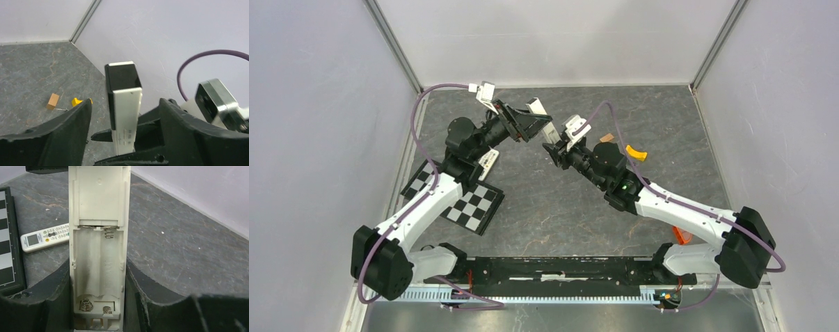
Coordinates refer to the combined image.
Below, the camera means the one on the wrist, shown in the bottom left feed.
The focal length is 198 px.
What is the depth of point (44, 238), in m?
0.467
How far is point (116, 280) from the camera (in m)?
0.107
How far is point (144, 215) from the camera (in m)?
0.561
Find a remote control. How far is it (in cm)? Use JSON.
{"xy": [99, 183], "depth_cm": 9.3}
